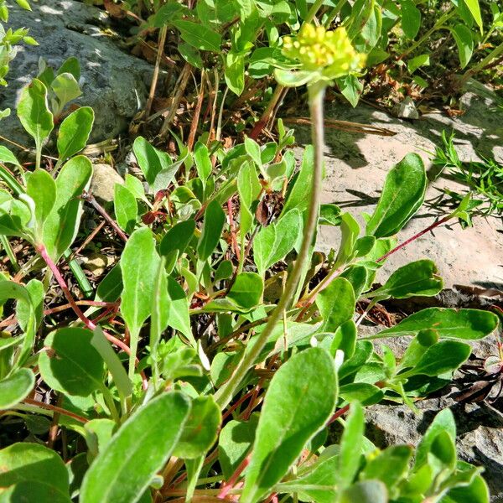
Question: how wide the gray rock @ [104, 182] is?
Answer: 0.02 m.

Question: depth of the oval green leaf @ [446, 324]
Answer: 0.36 m.

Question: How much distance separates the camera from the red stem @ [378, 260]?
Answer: 0.40 m.

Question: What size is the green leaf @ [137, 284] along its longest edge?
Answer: 0.05 m.

